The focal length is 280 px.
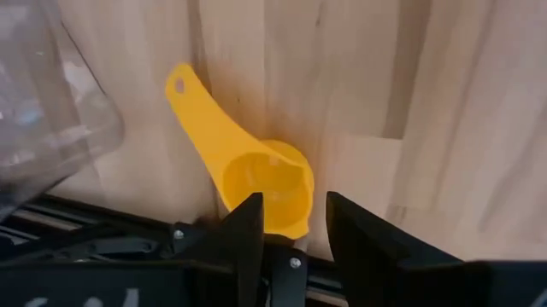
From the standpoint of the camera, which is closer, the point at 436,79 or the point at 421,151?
the point at 436,79

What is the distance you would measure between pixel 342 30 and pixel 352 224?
125 millimetres

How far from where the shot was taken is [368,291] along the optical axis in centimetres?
7.0

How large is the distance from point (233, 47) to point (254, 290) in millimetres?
153

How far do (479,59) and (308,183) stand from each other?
11.8 centimetres

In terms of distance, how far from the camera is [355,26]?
15.7cm

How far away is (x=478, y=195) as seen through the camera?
17.8cm

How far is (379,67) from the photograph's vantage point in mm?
163

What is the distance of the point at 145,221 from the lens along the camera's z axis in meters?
0.289

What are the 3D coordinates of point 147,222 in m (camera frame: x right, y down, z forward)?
(-0.129, 0.072, 0.288)

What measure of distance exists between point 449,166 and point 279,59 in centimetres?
12.9

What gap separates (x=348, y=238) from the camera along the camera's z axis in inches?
3.21

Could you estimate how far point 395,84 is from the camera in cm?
16.4

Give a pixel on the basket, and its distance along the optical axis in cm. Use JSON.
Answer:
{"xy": [47, 111], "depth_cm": 26.8}

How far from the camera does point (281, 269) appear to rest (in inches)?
8.79

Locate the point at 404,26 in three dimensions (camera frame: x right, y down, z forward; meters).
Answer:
(0.074, -0.070, 0.150)

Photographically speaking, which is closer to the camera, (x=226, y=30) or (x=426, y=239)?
(x=226, y=30)

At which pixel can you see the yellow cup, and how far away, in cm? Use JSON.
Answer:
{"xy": [248, 166], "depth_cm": 19.8}

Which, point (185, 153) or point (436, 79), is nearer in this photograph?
point (436, 79)
